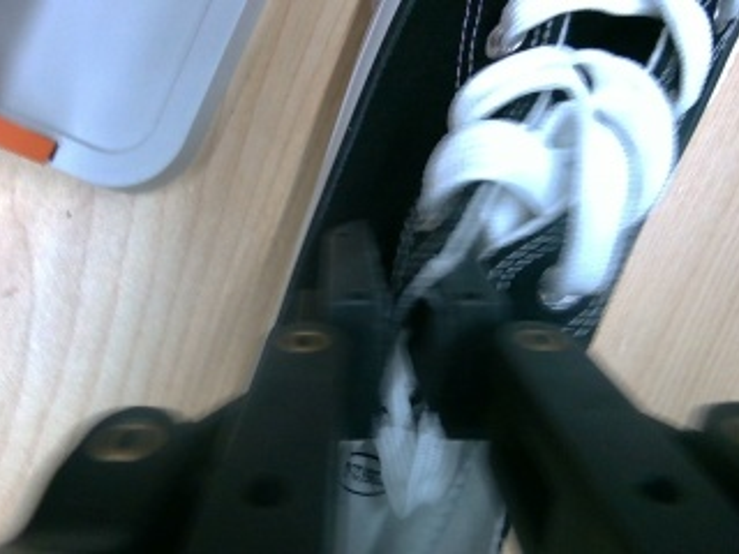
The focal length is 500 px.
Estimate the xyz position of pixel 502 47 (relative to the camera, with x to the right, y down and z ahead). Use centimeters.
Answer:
(2.9, -5.1, 11.1)

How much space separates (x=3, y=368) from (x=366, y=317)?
0.426 ft

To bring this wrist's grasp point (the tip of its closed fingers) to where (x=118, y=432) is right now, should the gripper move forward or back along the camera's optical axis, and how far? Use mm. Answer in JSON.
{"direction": "back", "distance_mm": 47}

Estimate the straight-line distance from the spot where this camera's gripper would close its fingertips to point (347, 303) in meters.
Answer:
0.026

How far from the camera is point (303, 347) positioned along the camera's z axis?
0.252 feet

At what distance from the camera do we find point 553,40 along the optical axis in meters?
0.111

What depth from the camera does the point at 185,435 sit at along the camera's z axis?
6.2 centimetres

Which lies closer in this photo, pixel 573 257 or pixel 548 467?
pixel 548 467

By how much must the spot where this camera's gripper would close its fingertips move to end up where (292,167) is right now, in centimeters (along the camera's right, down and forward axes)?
(-2.6, -2.9, 4.5)

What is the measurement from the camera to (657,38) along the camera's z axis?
11.3 cm

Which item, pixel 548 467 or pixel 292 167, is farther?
pixel 292 167

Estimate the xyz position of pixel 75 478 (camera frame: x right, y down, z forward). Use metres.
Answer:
(-0.033, 0.022, 0.054)

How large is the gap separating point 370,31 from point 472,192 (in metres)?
0.067

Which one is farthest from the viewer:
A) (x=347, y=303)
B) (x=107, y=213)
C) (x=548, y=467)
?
(x=107, y=213)

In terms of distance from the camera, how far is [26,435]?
15.1 centimetres

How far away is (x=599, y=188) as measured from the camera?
9.9 centimetres

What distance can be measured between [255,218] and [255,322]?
1.26 inches

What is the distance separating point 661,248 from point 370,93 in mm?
109

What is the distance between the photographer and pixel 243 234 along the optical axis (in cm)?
15.2

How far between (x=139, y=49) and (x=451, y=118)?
9.3 cm

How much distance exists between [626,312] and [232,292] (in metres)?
0.126

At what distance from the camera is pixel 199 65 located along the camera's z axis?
13.9 centimetres

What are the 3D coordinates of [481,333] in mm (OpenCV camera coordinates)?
(19, 10, 85)

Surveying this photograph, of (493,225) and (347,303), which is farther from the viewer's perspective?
(493,225)

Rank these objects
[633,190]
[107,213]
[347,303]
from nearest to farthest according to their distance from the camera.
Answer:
1. [347,303]
2. [633,190]
3. [107,213]

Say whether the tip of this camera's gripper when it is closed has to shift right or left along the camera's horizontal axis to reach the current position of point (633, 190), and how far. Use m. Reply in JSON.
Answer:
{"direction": "right", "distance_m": 0.052}

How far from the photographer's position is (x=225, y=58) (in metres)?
0.141
